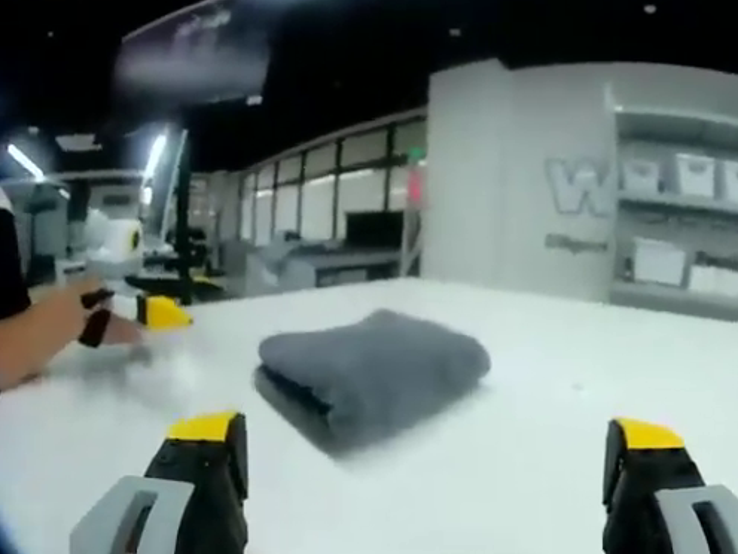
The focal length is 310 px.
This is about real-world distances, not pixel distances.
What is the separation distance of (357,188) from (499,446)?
14.051ft

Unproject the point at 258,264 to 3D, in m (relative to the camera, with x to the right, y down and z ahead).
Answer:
(-0.967, -0.108, 2.632)

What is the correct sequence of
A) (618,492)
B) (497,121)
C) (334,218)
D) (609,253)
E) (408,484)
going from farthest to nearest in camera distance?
(334,218)
(497,121)
(609,253)
(408,484)
(618,492)

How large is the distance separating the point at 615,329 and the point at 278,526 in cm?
63.4

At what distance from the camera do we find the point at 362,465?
198 mm

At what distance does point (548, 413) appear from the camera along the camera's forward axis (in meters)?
0.245

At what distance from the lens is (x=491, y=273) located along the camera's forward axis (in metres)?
2.531

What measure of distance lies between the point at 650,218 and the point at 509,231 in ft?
3.956

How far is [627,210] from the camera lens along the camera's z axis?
1.731 meters

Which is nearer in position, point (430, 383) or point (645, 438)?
point (645, 438)

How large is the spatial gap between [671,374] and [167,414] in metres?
0.590

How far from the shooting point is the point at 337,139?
4.473 m

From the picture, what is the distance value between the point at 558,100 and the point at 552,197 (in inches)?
35.20

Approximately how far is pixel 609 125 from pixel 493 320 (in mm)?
1693

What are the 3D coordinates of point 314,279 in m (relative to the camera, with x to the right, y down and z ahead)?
(-0.392, 0.016, 2.258)

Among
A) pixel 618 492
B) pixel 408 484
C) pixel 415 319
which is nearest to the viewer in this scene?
pixel 618 492

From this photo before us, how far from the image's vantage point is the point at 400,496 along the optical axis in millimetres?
165

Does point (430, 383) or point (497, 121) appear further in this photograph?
point (497, 121)

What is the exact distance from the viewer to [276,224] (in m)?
5.695

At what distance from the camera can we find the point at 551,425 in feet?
0.735

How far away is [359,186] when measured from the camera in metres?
4.245

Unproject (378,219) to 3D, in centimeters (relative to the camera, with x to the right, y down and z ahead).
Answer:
(10.8, -67.6, 370.5)

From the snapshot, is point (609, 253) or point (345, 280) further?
point (345, 280)
